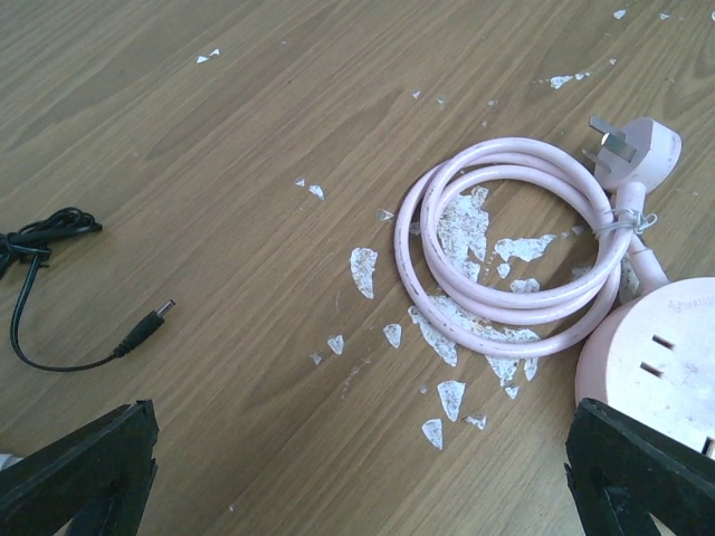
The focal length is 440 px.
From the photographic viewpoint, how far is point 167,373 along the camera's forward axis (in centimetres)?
20.8

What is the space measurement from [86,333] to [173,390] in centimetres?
5.6

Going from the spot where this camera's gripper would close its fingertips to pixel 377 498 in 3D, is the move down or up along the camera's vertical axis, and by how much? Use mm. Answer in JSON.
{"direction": "down", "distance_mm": 61}

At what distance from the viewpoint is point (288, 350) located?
20.8 centimetres

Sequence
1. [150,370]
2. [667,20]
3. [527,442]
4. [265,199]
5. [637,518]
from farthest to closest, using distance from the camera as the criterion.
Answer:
[667,20] → [265,199] → [150,370] → [527,442] → [637,518]

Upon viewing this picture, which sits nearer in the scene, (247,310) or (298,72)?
(247,310)

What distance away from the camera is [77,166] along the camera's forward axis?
0.825 feet

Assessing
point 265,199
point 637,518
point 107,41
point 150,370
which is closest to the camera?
point 637,518

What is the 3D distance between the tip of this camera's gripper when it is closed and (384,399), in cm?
10.6

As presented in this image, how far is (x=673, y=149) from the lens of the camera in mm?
194

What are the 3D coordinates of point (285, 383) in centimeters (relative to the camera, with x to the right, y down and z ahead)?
(-3.3, 5.1, 20.3)

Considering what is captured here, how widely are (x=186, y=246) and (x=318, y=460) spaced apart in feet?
0.417

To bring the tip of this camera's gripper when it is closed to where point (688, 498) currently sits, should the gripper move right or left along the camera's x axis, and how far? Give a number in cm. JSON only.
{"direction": "right", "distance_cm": 4.6}

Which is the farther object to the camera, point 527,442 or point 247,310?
point 247,310

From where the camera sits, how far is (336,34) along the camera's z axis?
0.275m

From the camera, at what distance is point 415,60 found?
264 mm

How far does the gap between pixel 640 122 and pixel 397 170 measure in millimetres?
118

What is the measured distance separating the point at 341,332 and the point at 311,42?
185 mm

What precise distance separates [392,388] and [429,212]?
85 millimetres

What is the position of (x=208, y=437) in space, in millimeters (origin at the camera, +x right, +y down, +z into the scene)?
(-67, 74, 197)

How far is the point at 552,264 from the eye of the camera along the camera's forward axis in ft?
0.705

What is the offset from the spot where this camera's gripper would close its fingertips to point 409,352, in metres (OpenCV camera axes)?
(0.024, 0.003, 0.109)

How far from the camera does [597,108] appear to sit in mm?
245

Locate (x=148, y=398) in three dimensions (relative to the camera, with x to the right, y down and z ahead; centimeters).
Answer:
(-9.7, 5.9, 20.4)

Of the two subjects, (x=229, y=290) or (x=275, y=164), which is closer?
(x=229, y=290)

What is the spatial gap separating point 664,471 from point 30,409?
247 mm

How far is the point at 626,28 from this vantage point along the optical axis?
263 mm
